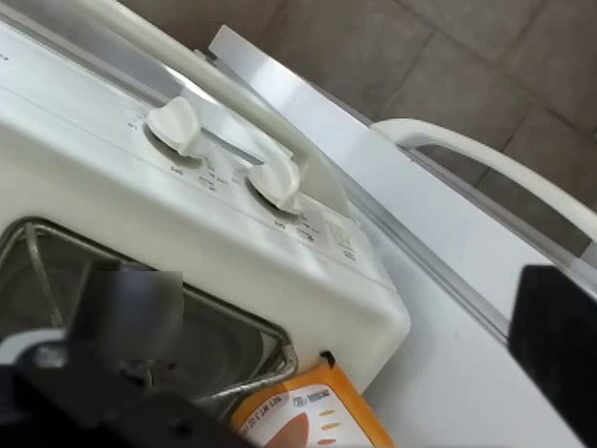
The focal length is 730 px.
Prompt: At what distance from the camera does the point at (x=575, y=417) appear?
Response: ~146 millimetres.

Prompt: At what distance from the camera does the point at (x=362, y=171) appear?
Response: ~737 millimetres.

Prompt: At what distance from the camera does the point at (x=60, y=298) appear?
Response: ~454 millimetres.

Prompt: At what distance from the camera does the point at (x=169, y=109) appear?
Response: ~507 millimetres.

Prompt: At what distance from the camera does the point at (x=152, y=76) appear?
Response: ~543 millimetres.

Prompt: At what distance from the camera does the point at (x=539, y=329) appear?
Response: ~159 millimetres.

